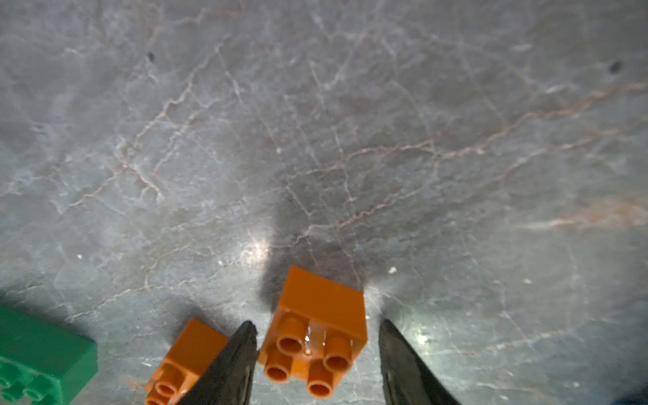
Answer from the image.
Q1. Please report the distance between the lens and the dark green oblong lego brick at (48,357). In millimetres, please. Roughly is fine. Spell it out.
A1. One hundred seventeen millimetres.

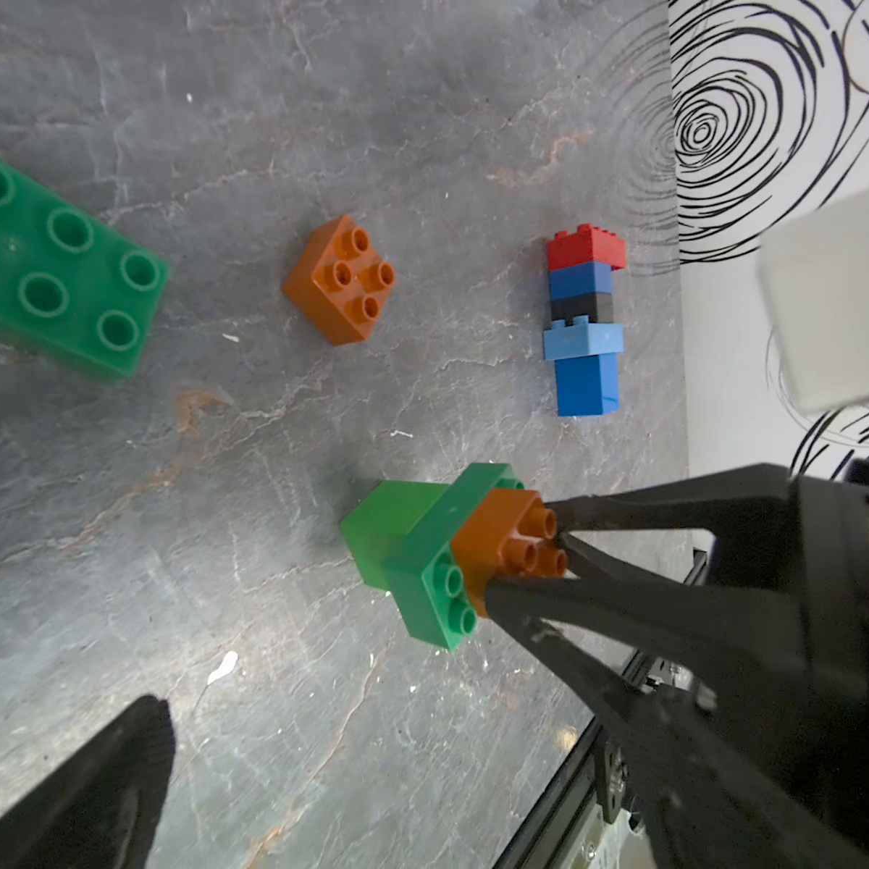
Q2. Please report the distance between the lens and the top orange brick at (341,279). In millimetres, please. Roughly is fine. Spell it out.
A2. One hundred seventy-eight millimetres.

